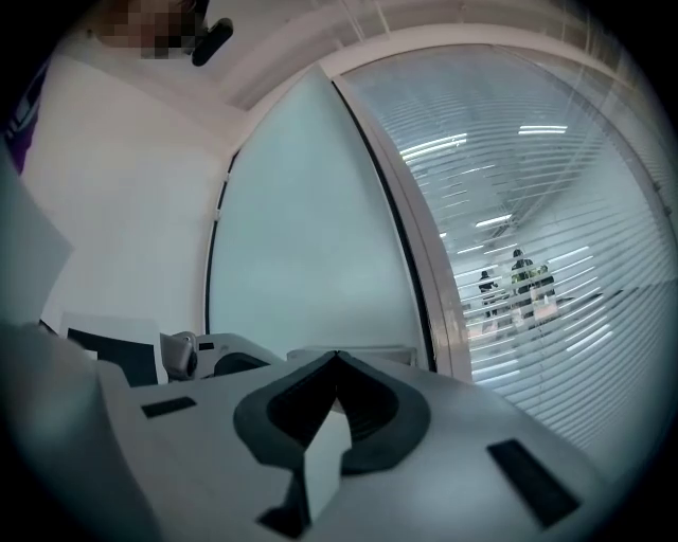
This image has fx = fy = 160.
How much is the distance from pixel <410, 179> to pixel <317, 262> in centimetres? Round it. 28 cm
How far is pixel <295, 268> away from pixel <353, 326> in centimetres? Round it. 22 cm
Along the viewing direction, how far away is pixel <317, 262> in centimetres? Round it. 39 cm
